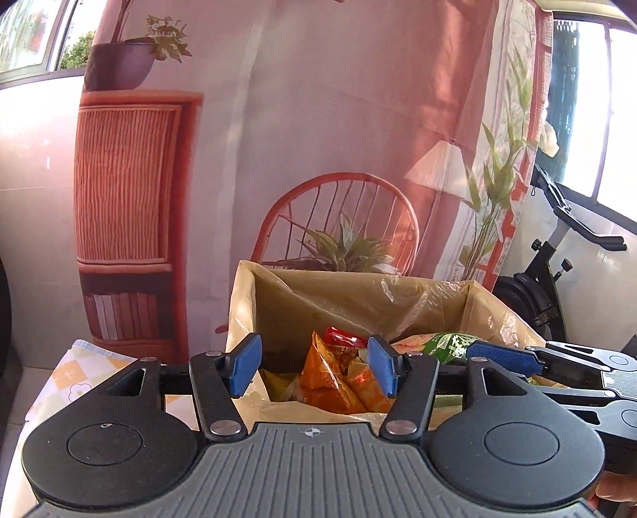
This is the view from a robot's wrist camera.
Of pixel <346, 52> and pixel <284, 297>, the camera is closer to pixel <284, 297>.
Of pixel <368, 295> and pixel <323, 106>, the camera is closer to pixel <368, 295>.
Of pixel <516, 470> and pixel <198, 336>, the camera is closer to pixel <516, 470>.
